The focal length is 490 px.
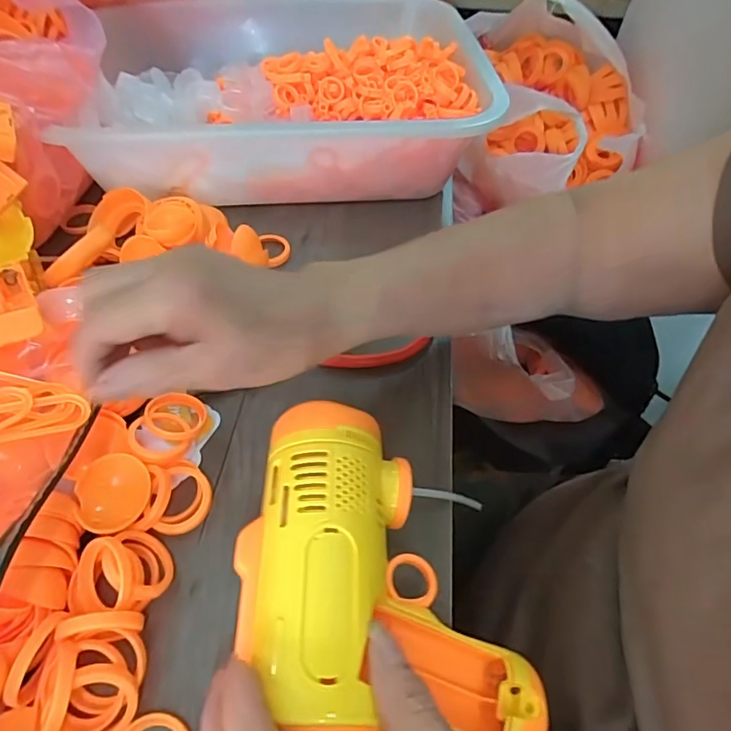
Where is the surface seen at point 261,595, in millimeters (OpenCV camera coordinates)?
(-42, 92, 202)

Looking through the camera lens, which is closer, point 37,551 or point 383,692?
point 383,692

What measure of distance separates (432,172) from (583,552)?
0.302 meters

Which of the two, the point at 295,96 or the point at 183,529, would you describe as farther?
the point at 295,96

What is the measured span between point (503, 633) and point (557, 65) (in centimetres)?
76.7

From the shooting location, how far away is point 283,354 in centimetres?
21.5

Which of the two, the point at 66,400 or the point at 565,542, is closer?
the point at 66,400

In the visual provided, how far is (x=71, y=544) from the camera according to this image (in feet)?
0.775

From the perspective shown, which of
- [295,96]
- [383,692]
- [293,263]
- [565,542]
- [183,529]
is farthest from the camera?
[295,96]

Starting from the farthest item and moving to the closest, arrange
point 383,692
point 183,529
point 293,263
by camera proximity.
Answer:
point 293,263 > point 183,529 > point 383,692

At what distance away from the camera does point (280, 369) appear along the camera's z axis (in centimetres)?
21.8

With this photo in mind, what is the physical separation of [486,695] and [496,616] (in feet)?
0.289

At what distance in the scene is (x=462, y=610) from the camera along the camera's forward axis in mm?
336

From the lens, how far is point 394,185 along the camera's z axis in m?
0.419

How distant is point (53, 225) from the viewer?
38.5 cm

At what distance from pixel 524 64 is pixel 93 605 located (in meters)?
0.824

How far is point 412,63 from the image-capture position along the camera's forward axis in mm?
411

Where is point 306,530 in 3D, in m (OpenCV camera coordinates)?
(-0.025, 0.069, 0.211)

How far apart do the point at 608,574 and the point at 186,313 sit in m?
0.236

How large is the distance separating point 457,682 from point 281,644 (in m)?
0.085

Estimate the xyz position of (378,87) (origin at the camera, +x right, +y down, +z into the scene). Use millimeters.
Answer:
(11, -242, 415)

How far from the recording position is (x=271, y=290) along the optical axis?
0.211 m

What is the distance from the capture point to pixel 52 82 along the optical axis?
1.119ft
